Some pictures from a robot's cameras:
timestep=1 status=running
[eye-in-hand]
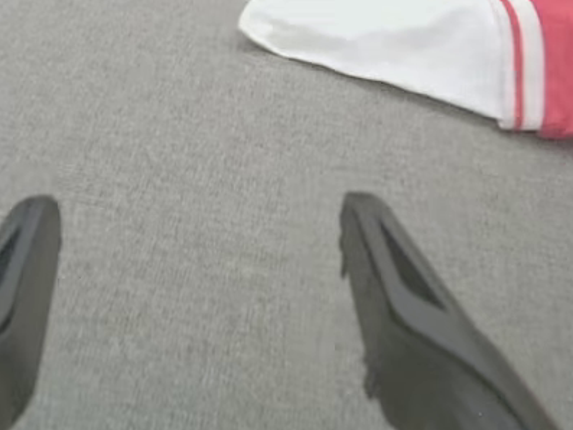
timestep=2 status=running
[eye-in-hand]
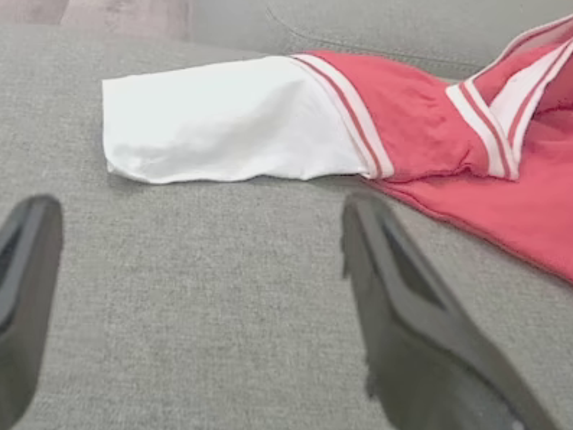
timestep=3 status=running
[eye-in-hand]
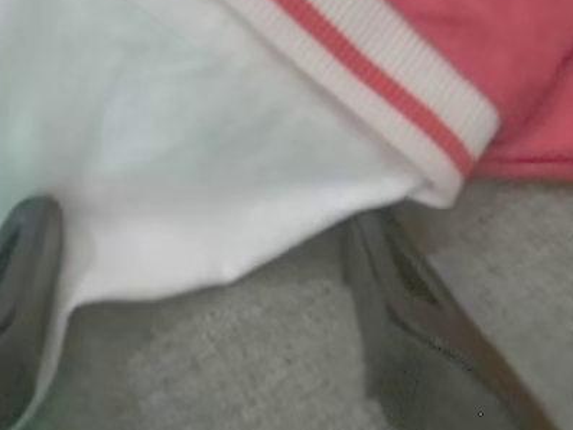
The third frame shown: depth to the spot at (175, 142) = 4 inches
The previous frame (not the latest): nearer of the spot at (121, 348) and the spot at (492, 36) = the spot at (121, 348)
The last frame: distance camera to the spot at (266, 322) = 4 inches
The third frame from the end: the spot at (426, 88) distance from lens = 12 inches
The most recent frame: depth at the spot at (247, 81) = 4 inches
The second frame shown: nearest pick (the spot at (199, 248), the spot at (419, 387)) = the spot at (419, 387)
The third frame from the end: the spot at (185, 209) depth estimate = 9 inches
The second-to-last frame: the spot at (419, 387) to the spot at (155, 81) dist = 10 inches
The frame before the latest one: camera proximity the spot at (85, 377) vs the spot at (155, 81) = the spot at (85, 377)
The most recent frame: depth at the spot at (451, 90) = 4 inches
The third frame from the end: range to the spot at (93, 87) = 11 inches
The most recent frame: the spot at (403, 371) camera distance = 3 inches
